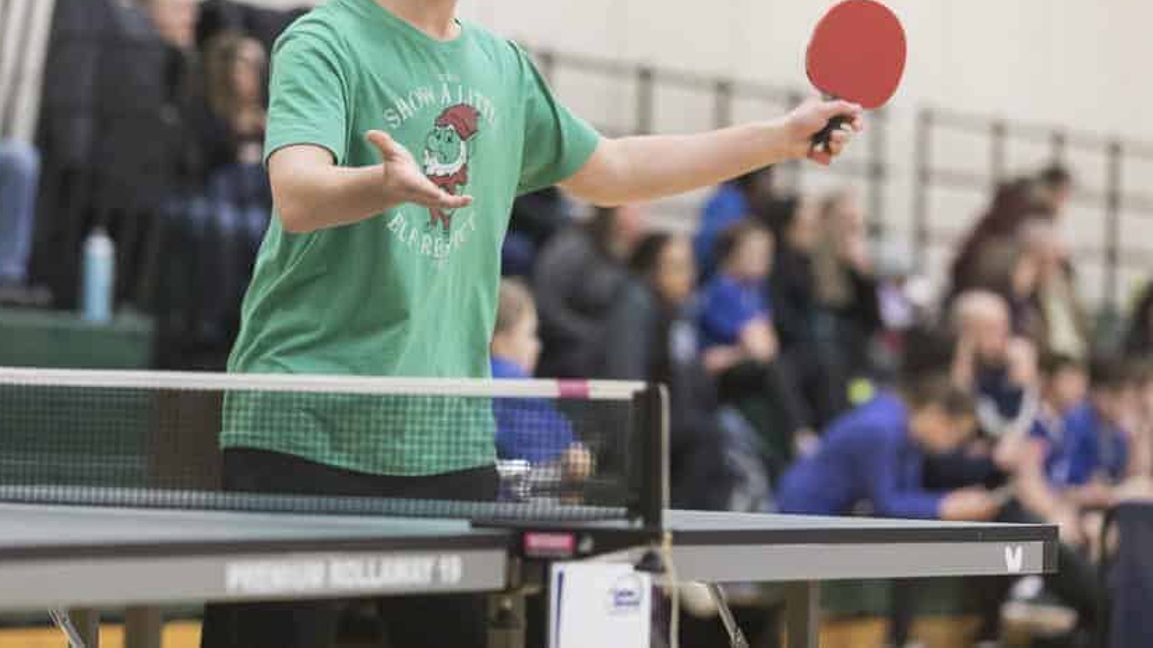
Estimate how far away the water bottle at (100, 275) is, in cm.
1778.1
